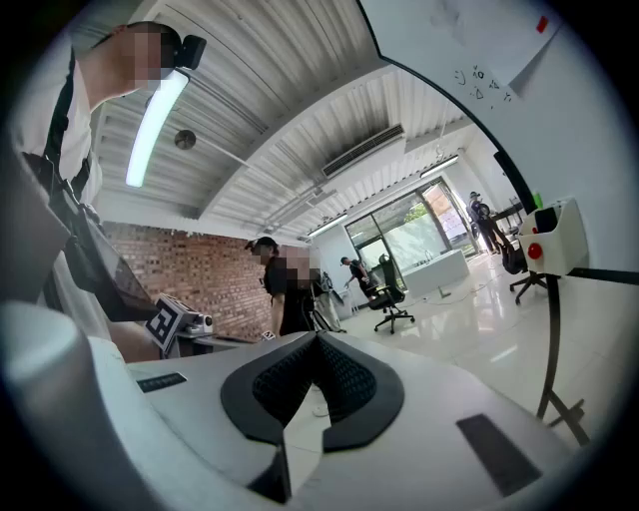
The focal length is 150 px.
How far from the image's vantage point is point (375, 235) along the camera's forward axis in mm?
4593

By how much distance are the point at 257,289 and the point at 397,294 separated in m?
2.793

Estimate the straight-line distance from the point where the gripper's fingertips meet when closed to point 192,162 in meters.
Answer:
2.422

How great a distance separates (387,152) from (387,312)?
10.026 ft

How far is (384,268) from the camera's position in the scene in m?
2.415

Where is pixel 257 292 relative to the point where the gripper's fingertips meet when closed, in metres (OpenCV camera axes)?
(-1.346, 0.762, 3.047)

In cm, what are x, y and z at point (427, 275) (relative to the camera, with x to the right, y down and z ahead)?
(256.6, 47.6, 312.5)

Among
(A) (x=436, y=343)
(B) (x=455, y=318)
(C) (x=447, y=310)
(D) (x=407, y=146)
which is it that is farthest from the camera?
(D) (x=407, y=146)

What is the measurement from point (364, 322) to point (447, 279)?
86.04 inches

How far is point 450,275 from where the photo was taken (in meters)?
2.847

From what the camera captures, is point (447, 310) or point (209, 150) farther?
point (447, 310)

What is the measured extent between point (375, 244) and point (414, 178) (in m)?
2.295

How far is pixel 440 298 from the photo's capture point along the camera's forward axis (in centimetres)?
240.9

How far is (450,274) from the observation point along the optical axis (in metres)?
2.846

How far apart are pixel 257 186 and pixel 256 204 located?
1.677ft

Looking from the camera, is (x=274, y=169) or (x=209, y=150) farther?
(x=274, y=169)

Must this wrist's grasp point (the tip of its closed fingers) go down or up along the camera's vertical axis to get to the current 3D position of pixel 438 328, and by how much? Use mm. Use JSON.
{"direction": "down", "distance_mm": 883}

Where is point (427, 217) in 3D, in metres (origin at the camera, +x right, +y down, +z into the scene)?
(3.282, -1.169, 3.943)

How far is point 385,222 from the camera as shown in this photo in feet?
14.615

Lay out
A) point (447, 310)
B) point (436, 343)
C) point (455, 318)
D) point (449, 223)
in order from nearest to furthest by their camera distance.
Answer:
point (436, 343), point (455, 318), point (447, 310), point (449, 223)

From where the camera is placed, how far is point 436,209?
3.809 m

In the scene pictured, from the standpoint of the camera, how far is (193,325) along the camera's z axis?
0.177 meters

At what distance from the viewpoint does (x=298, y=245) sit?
468.4cm

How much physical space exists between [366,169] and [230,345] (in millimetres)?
2972

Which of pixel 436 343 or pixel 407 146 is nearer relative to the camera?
pixel 436 343

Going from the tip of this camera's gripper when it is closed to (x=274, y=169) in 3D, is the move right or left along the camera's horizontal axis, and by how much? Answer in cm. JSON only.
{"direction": "left", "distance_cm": 70.7}

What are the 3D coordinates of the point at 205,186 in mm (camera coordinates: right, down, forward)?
(-1728, -1062, 1880)
